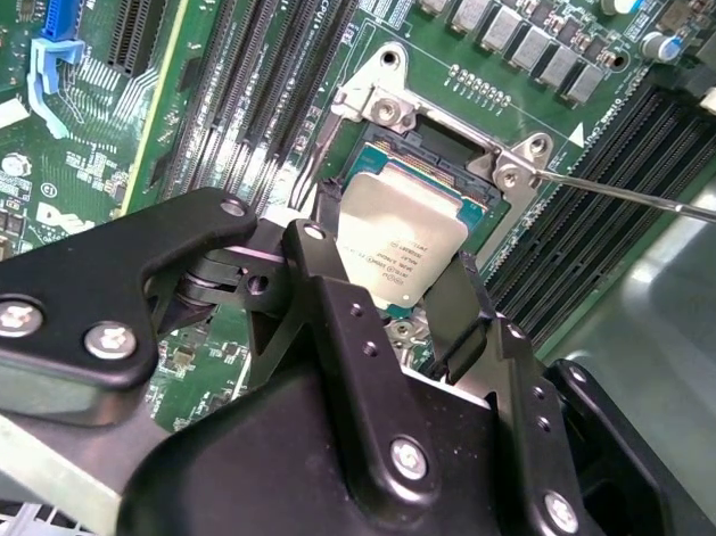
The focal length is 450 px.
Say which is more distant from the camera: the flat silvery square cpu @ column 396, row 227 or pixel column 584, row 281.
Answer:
pixel column 584, row 281
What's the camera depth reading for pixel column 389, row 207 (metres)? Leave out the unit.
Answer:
0.142
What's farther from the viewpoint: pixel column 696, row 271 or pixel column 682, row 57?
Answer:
pixel column 696, row 271
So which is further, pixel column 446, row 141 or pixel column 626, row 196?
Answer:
pixel column 446, row 141
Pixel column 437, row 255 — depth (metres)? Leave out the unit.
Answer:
0.150
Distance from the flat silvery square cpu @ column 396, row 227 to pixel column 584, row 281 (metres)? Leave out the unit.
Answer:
0.082
